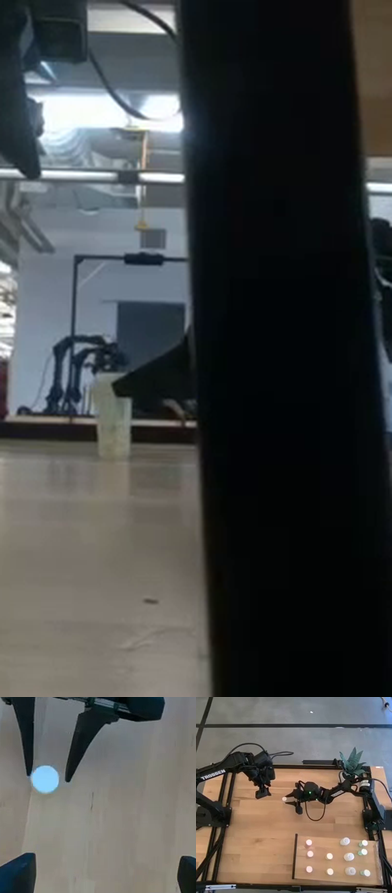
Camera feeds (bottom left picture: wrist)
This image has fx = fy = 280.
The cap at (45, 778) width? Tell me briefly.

3 cm, roughly.

